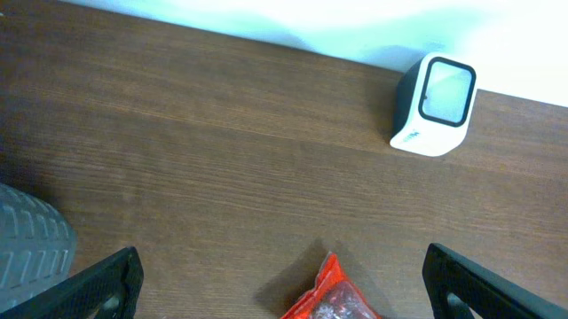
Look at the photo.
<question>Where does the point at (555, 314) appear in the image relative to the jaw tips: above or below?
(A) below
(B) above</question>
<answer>A</answer>
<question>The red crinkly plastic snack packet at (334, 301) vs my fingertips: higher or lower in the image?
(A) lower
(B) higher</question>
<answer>A</answer>
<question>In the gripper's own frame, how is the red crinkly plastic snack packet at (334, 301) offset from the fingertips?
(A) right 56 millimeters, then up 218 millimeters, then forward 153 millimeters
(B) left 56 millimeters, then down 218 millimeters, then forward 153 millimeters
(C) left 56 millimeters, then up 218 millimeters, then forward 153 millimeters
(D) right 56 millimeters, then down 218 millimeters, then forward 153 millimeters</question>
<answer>D</answer>
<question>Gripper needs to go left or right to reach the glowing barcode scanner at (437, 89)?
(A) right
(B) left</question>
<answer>A</answer>
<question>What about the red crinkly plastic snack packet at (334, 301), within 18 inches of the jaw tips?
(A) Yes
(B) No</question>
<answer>A</answer>
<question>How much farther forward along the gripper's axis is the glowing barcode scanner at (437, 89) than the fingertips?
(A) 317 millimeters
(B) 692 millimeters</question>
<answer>A</answer>
